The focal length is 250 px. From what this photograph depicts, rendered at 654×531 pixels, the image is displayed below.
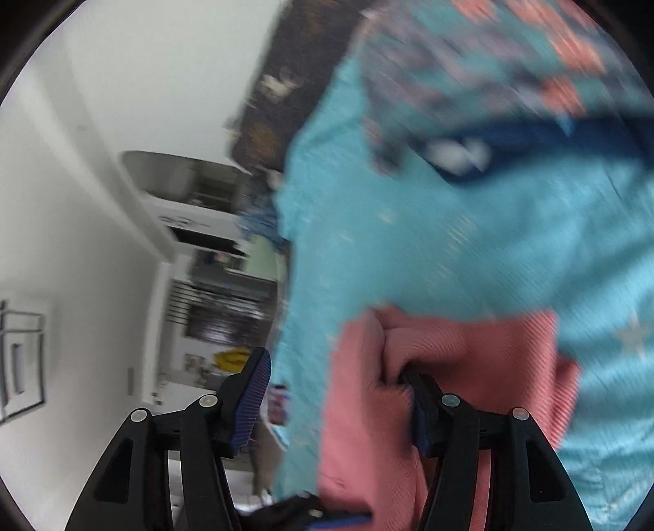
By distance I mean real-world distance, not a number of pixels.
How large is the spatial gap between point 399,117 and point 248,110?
4.266ft

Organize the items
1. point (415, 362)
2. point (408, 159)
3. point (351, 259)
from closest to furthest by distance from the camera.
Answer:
point (415, 362) < point (408, 159) < point (351, 259)

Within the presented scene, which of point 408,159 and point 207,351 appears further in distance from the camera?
point 207,351

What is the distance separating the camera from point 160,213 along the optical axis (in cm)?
272.4

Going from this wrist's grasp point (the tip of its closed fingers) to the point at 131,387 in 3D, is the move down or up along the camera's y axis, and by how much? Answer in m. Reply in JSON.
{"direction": "down", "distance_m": 1.725}

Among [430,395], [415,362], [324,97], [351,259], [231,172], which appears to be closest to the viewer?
[430,395]

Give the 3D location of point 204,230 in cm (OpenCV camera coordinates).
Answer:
(-174.8, -79.3, 319.3)

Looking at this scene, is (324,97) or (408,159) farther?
(324,97)

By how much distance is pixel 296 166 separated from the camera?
3.179 ft

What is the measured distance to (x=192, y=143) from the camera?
4.631 feet

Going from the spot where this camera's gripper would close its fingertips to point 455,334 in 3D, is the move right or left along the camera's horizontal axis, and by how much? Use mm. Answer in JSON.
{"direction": "right", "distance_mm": 62}

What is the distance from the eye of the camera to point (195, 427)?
61 mm

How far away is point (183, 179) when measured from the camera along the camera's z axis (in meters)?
3.065

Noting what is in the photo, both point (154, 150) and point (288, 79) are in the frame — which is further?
point (154, 150)

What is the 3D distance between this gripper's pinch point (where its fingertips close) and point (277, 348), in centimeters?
104.6

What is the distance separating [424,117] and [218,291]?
4843 millimetres

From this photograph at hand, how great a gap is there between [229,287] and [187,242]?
1.105 m

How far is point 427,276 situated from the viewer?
18.3cm

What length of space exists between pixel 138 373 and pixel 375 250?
499.3 centimetres

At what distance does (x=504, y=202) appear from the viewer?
4.70 inches

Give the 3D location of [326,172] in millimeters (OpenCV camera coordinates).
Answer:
(-7, -360, 732)

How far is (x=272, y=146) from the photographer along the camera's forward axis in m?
1.097

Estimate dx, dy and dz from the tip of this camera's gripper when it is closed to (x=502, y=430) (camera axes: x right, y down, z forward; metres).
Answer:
(0.056, 0.010, -0.072)

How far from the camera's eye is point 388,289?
232 mm

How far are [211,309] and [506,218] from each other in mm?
4921

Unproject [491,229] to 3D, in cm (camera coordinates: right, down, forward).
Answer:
(10.0, -3.6, 13.0)

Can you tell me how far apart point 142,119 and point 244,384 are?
2.002 m
